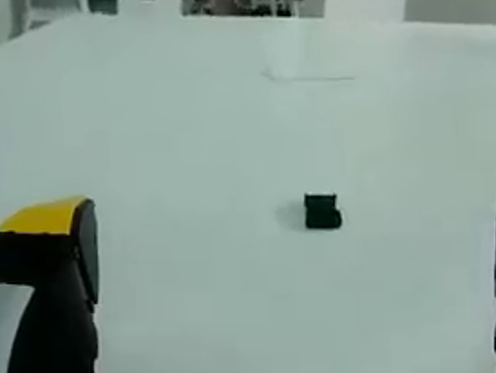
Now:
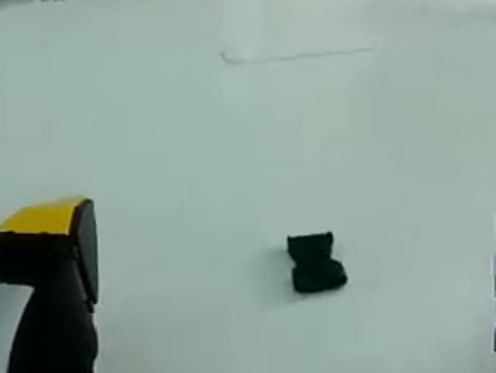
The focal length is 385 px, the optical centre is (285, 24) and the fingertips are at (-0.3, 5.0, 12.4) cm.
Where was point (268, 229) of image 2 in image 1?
[285, 224]
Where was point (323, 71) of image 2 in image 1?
[350, 90]
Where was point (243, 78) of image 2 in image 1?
[277, 97]
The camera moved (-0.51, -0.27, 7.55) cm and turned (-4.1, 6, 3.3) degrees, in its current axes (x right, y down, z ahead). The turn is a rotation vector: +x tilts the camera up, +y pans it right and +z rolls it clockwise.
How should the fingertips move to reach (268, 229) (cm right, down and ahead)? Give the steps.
In image 1: (285, 224)
Lens distortion: too large to triangulate
Depth ~ 15.3 cm
Right of the camera ~ -0.7 cm
Down from the camera ~ 9.0 cm
From the fingertips = (right, down, depth) - fingertips = (-0.7, 9.0, 15.3) - (-0.3, 5.0, 12.4) = (-0.4, 4.0, 2.9) cm
Between the fingers? no
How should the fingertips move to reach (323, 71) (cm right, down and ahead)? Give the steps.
In image 1: (350, 90)
Lens distortion: too large to triangulate
Depth ~ 36.3 cm
Right of the camera = (x - centre x) * depth / focal length = (323 - 285) * 36.3 / 385 = 3.6 cm
Down from the camera = (y - centre y) * depth / focal length = (71 - 24) * 36.3 / 385 = 4.4 cm
From the fingertips = (right, down, depth) - fingertips = (3.6, 4.4, 36.3) - (-0.3, 5.0, 12.4) = (3.9, -0.6, 23.9) cm
Between the fingers? no
